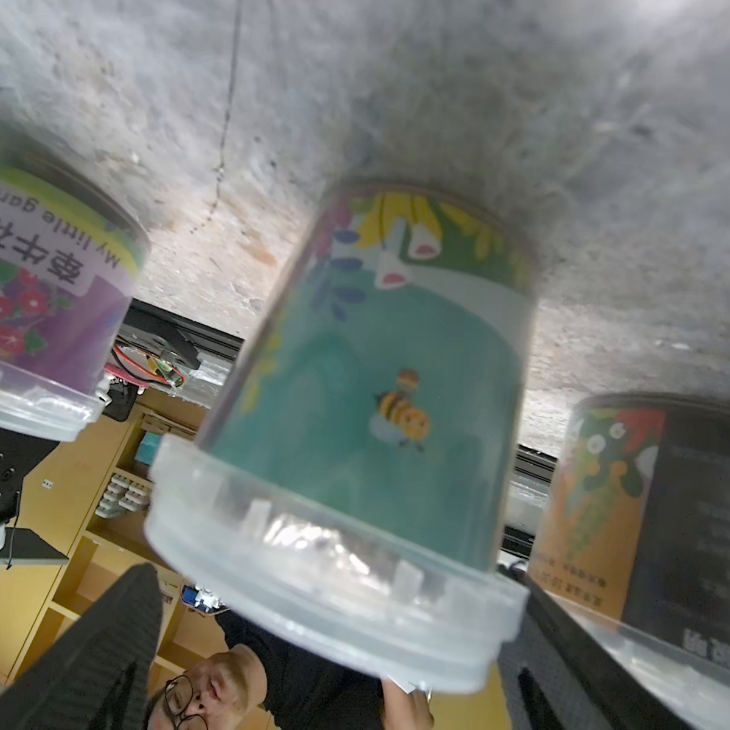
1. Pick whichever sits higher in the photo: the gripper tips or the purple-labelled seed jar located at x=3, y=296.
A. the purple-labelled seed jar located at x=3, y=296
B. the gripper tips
A. the purple-labelled seed jar located at x=3, y=296
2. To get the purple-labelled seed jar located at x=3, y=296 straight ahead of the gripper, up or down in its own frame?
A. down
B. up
B. up
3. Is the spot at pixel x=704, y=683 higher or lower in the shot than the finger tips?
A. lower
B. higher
A. lower
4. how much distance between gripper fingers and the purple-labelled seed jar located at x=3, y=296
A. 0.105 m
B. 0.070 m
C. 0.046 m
A. 0.105 m
